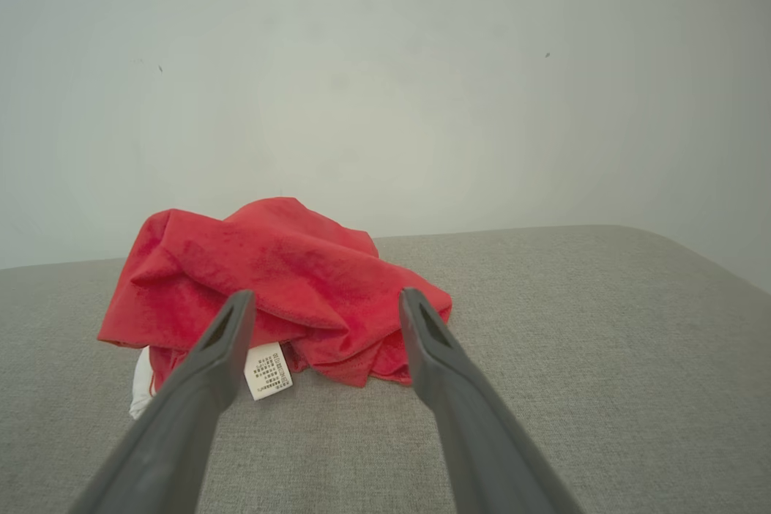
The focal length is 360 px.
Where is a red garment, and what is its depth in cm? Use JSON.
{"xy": [278, 251], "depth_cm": 21.4}
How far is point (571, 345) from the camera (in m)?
0.258
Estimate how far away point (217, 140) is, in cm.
59.9
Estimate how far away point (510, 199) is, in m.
0.614
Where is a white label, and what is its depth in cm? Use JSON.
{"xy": [266, 364], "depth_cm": 23.0}
